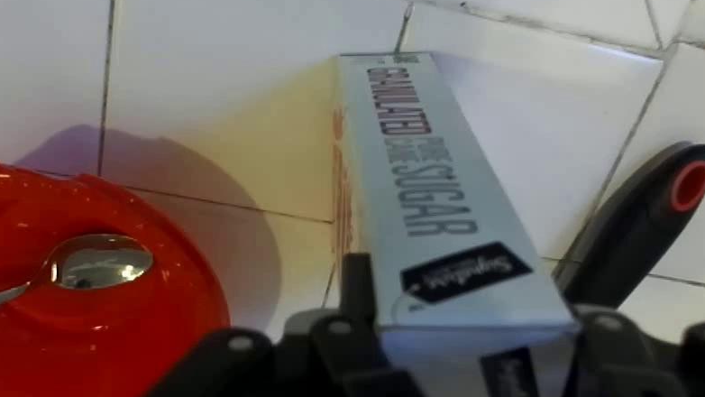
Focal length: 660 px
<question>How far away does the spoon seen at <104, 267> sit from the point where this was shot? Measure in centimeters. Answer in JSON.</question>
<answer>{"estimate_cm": 29.4}</answer>
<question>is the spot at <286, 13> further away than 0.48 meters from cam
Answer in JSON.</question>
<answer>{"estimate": false}</answer>
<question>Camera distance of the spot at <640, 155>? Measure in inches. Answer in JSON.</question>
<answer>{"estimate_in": 12.1}</answer>
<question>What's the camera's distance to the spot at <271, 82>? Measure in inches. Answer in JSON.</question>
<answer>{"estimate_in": 10.8}</answer>
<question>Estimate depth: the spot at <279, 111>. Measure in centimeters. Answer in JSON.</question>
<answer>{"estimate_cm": 28.1}</answer>
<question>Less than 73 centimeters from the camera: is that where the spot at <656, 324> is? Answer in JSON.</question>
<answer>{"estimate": true}</answer>
